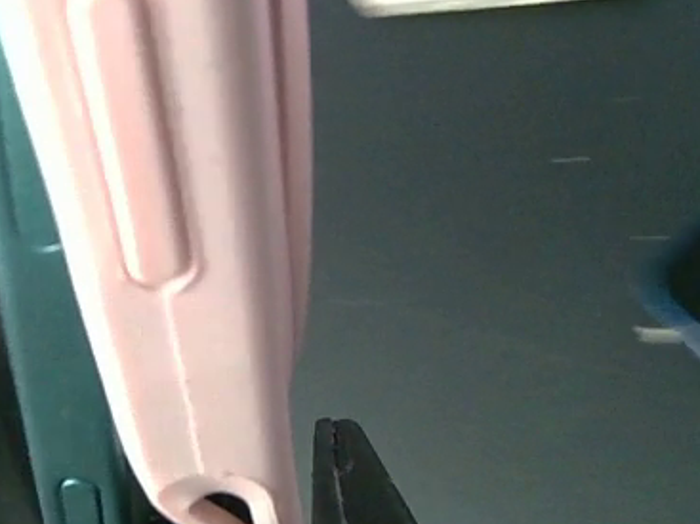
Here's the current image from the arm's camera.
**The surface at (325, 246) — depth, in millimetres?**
About 362 millimetres

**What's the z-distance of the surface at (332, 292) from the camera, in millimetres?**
About 350 millimetres

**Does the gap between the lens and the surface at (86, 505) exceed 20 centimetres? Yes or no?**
No

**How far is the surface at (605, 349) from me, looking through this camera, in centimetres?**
About 27.9 centimetres

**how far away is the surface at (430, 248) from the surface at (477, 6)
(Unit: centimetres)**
About 12.9 centimetres

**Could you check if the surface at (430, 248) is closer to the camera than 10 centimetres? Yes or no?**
No

